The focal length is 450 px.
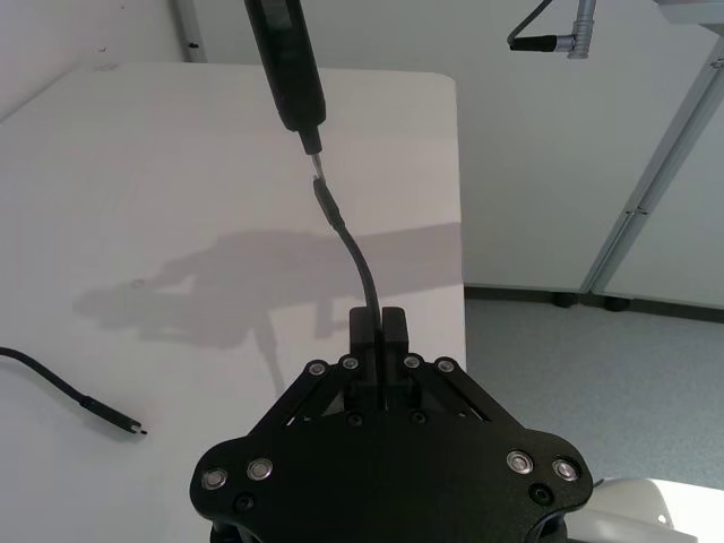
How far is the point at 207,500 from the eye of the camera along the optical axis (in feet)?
0.313

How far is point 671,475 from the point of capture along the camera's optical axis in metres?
1.191

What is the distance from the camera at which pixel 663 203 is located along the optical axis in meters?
1.158

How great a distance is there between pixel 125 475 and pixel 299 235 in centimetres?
20.6

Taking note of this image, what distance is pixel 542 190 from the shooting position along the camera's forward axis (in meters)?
1.159

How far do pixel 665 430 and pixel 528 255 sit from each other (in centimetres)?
63.9

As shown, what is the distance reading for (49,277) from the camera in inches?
13.42

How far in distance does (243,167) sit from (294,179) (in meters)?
0.056

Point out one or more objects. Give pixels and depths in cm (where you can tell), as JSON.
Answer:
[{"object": "stick", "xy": [285, 62], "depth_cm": 22.9}, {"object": "silver plug", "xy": [560, 39]}, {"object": "cable", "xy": [352, 242]}]

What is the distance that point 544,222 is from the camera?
4.081ft

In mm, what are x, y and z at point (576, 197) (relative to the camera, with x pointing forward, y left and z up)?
(1167, -568, 201)

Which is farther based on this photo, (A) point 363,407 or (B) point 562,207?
(B) point 562,207

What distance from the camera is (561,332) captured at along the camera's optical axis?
152.1 centimetres

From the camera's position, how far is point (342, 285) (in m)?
0.333

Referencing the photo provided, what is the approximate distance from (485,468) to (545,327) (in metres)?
1.560

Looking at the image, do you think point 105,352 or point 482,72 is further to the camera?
point 482,72

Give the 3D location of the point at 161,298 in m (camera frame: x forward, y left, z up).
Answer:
(0.327, 0.147, -0.018)

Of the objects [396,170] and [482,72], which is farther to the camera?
[482,72]
